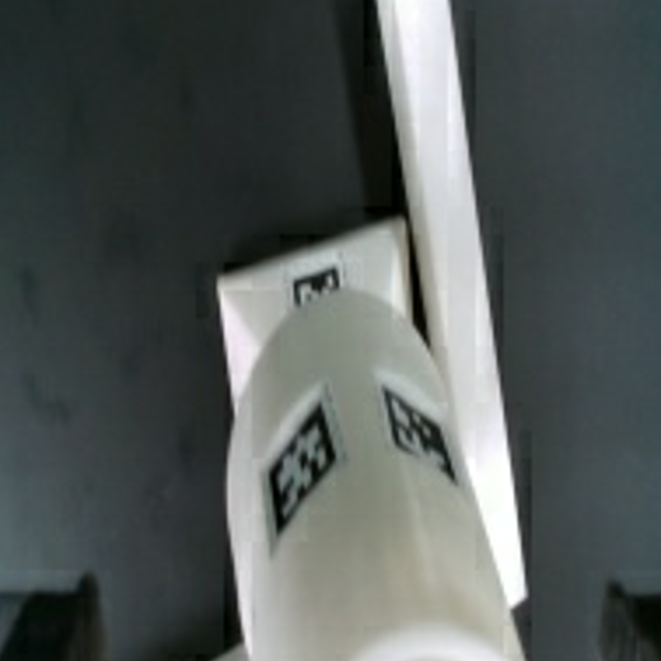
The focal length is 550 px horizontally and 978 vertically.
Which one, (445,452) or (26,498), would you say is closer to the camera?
(445,452)

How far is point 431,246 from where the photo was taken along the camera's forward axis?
22.4 centimetres

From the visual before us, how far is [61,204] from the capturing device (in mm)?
232

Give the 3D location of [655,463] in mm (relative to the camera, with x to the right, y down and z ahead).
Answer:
(166, 38, 288)

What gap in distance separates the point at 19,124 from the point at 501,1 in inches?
8.08

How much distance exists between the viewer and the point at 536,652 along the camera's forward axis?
0.974 feet

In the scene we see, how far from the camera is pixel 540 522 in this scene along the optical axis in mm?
285

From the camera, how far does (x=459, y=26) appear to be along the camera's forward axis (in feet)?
0.795

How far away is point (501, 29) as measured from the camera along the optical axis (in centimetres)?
24.5

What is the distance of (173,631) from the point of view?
0.269 m

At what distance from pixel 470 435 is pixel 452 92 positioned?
0.269ft

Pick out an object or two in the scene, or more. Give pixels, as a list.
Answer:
- shade (354, 480)

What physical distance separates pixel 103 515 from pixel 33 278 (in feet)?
0.224

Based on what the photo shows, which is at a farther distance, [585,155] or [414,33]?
[585,155]

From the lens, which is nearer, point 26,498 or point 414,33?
point 414,33

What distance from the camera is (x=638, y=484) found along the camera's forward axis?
289mm

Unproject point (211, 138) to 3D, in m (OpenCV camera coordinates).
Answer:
(-0.051, -0.046, 0.235)

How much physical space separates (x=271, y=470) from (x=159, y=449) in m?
0.110
